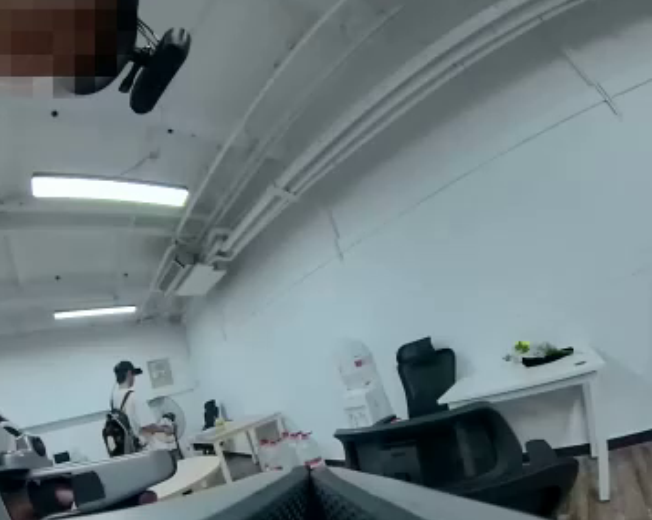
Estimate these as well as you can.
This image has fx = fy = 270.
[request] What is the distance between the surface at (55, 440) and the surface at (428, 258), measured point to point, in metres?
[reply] Around 6.054 m.
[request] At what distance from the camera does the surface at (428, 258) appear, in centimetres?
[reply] I'd say 229.9 cm.
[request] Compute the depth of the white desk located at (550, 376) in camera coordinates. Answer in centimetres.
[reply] I'd say 114.2 cm.
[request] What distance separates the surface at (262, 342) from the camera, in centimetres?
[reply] It's 365.2 cm away.
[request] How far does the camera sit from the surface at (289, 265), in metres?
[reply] Estimated at 3.437 m.
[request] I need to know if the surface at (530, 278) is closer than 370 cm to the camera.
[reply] yes
